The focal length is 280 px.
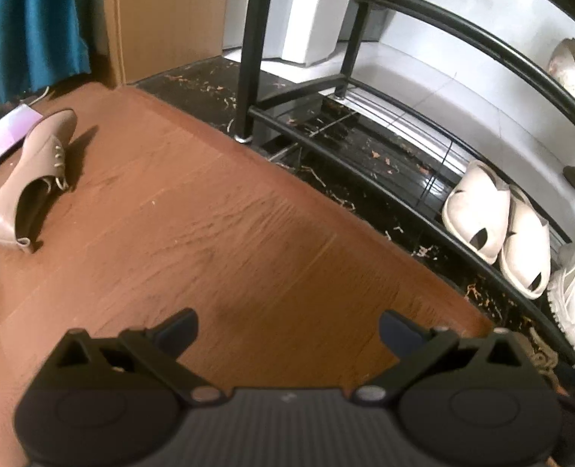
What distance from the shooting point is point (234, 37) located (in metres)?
0.630

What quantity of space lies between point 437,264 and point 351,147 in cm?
23.0

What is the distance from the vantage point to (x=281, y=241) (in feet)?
0.964

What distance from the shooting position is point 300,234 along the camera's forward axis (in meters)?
0.304

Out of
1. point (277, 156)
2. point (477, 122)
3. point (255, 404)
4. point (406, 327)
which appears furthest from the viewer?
point (477, 122)

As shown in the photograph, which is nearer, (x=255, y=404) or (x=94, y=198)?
(x=255, y=404)

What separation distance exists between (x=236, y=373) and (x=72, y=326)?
16.5 centimetres

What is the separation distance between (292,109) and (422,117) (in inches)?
9.92

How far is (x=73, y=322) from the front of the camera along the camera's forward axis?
0.199m

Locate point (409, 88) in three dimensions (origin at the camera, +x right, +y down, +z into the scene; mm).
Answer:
(394, -475, 755)

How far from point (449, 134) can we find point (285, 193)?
14.10 inches

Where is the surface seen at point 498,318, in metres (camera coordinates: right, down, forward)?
(0.277, 0.107, 0.276)

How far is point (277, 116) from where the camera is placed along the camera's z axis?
1.498 feet

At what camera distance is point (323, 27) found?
0.606m

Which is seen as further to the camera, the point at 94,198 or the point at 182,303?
the point at 94,198

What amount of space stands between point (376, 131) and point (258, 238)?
34.5cm

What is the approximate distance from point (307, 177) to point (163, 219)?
0.189 metres

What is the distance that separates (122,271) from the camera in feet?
0.795

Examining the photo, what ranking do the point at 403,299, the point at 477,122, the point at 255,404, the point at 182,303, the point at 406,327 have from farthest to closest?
the point at 477,122 → the point at 403,299 → the point at 182,303 → the point at 406,327 → the point at 255,404

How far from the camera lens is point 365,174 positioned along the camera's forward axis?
0.987 ft

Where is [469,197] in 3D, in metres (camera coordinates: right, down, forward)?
(0.226, -0.048, 0.294)

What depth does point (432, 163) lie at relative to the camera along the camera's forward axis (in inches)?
18.08
